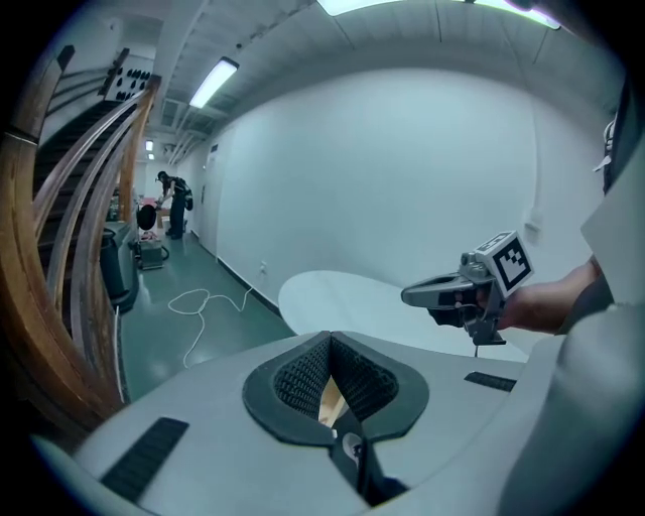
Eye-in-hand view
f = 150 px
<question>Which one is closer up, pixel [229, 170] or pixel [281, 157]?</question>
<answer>Pixel [281, 157].</answer>
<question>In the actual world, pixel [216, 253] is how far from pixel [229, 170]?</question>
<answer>124.9 cm.</answer>
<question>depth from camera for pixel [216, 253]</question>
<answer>208.8 cm.</answer>
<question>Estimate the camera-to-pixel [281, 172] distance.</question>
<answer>116.7 cm.</answer>
